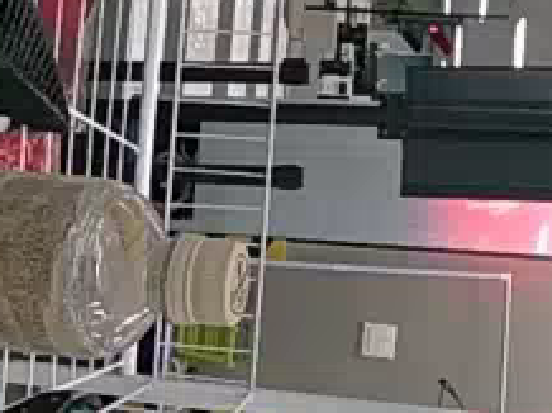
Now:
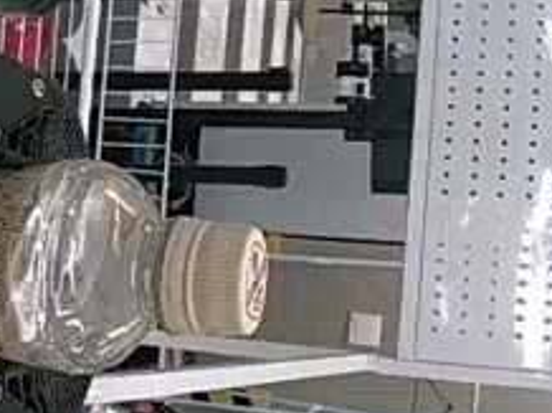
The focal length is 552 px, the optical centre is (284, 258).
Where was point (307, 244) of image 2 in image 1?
[318, 250]
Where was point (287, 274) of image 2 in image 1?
[296, 281]
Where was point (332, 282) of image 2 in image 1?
[343, 290]
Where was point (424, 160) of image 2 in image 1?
out of view
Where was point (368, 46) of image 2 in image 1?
[351, 45]
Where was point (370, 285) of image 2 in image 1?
[388, 294]
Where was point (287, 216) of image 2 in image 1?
[299, 220]
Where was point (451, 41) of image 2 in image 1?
out of view
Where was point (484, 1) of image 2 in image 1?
out of view
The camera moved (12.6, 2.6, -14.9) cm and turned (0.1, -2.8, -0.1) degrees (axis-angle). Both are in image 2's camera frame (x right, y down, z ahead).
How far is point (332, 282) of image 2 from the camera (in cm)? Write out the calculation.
Same point in image 1: (343, 290)
Lens distortion: small
Without the rotation = (343, 290) rotated by (-0.1, 2.8, 0.1) degrees = (370, 291)
Shift in x = 370 - 332 = 38 px
Pixels from centre = 370 - 284 = 86 px
Depth = (focal length × move right - pixels from centre × move ahead) / shift = (552 × 12.6 - 86 × (-14.9)) / 38 = (6955.2 - (-1281.4)) / 38 = 8236.6 / 38 = 216.8 cm
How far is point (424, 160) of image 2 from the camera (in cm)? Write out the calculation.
Same point in image 1: out of view, so can't triangulate
Depth by eye ≈ 51.1 cm
